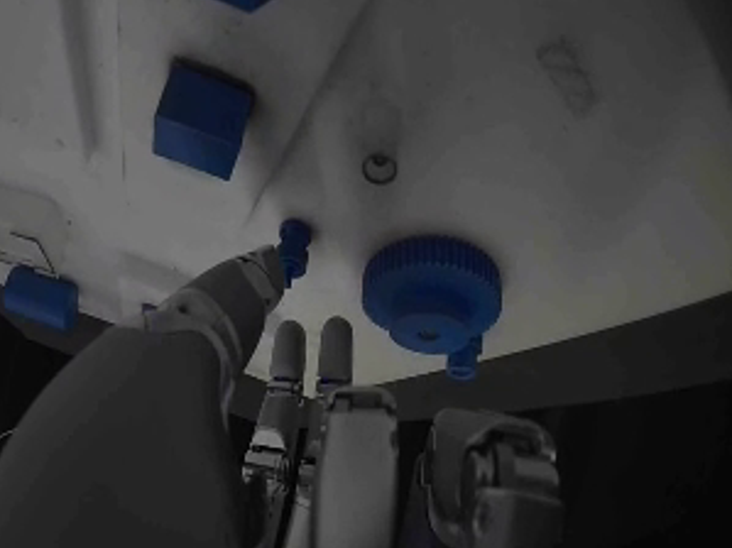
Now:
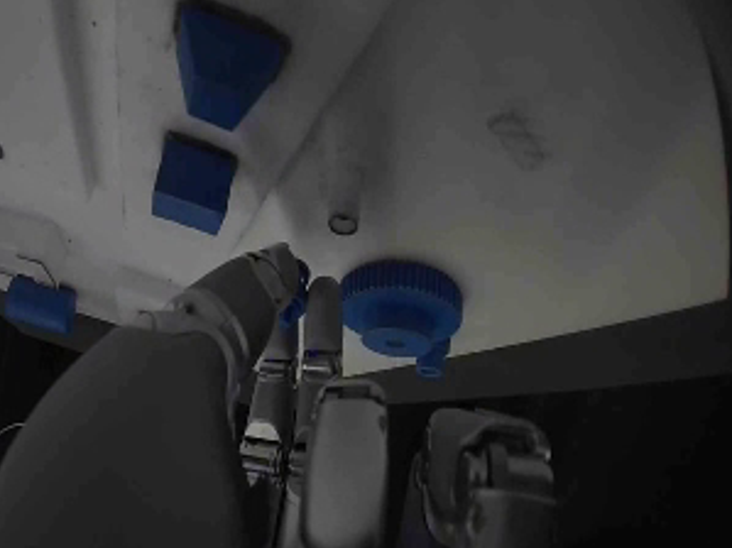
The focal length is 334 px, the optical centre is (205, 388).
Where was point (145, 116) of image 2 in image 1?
[149, 37]
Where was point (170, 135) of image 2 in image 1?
[176, 62]
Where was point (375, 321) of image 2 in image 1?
[406, 307]
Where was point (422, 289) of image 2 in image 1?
[460, 266]
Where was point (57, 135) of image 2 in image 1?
[52, 76]
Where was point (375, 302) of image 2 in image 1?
[406, 284]
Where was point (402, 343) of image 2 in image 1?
[436, 335]
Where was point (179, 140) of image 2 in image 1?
[187, 67]
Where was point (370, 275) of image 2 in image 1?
[402, 252]
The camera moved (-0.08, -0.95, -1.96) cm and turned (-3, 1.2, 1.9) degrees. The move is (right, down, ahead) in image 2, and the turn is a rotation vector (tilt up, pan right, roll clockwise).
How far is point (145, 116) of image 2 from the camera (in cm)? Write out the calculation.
Same point in image 1: (149, 37)
Lens distortion: too large to triangulate
Depth by eye ≈ 7.7 cm
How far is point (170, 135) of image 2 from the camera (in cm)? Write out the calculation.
Same point in image 1: (176, 62)
Lens distortion: too large to triangulate
Depth by eye ≈ 8.2 cm
